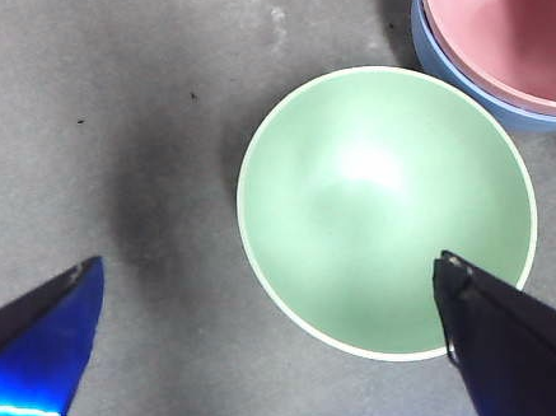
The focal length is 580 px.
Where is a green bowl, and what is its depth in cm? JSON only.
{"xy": [387, 210], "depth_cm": 36.1}
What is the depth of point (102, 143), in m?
0.379
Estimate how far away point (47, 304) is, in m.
0.104
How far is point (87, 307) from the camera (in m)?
0.115
